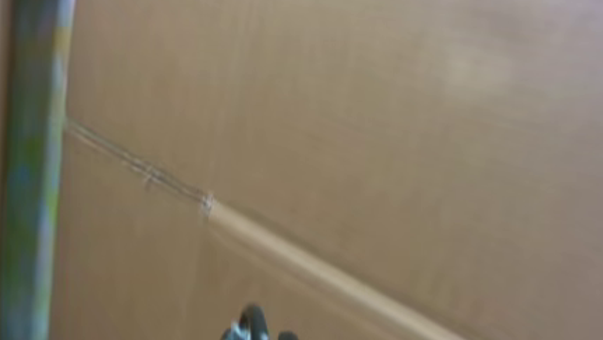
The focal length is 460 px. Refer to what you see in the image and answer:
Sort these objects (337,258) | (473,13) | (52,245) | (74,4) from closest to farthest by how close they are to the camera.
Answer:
(473,13) < (337,258) < (74,4) < (52,245)

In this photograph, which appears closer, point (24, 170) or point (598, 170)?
point (598, 170)

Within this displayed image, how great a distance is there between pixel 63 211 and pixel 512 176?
433 millimetres

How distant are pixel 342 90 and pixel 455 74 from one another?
65mm

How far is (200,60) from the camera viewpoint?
0.335 metres

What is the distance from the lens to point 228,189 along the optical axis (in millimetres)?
334

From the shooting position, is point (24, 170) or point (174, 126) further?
point (24, 170)

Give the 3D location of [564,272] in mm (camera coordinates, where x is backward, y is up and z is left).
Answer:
(-223, -49, -125)

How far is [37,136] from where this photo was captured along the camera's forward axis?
1.467ft

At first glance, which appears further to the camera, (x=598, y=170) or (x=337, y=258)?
(x=337, y=258)

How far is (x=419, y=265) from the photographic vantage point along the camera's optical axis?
261 mm

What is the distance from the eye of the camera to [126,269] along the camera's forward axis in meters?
0.418

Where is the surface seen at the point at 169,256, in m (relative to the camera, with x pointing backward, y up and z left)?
(-0.380, -0.074, 0.113)

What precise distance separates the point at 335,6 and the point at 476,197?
5.35 inches

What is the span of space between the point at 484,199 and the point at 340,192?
8.3cm

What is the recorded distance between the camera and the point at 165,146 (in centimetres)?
36.7

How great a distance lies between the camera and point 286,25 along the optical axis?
0.961 ft

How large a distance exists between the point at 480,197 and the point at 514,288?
1.92 inches

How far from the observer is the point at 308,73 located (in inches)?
11.33

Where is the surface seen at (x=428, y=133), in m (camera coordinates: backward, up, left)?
(-0.252, 0.019, -0.068)

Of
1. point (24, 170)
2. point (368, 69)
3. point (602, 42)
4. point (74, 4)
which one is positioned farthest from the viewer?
point (24, 170)

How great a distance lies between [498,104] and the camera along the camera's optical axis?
23.2cm

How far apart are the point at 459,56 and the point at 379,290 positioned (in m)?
0.140
